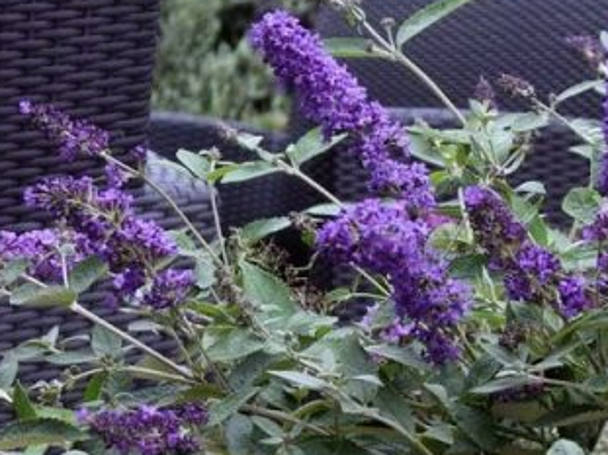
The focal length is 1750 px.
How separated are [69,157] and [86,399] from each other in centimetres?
15

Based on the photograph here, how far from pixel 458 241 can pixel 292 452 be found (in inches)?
8.0

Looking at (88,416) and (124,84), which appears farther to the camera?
(124,84)

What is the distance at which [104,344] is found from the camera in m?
1.01

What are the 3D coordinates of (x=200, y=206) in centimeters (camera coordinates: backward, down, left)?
(-158, -2, 9)

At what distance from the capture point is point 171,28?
5.24 meters

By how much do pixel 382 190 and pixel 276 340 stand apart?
12 centimetres

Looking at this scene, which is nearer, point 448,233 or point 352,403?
point 352,403

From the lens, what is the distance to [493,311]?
1.05 meters

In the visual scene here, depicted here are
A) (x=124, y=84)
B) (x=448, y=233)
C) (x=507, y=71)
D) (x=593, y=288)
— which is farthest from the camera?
(x=507, y=71)

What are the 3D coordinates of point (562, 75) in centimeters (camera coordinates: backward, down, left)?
(-284, -25, -42)

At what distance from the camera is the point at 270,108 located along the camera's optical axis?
220 inches

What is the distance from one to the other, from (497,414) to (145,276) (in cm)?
21

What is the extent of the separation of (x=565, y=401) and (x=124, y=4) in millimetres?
623

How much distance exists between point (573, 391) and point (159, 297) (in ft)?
0.76

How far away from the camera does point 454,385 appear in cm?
95

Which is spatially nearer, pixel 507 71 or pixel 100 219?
pixel 100 219

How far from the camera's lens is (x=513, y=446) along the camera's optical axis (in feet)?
3.19

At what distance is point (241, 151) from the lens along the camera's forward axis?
109 inches

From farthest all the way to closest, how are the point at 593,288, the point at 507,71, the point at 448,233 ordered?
1. the point at 507,71
2. the point at 448,233
3. the point at 593,288

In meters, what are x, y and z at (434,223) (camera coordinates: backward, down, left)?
(-1.18, 0.00, -0.09)

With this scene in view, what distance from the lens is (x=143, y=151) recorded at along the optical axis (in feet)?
3.61

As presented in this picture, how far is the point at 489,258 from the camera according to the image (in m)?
0.91
